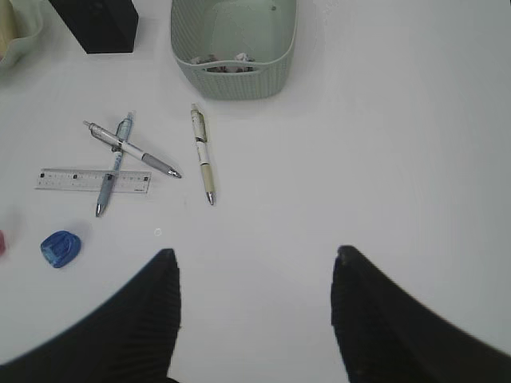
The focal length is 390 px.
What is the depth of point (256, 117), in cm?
53.2
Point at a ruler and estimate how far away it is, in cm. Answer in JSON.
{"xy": [50, 179], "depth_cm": 52.4}
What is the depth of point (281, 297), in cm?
44.4
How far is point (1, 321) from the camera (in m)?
0.46
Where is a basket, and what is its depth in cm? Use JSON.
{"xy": [222, 28], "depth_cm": 59.2}
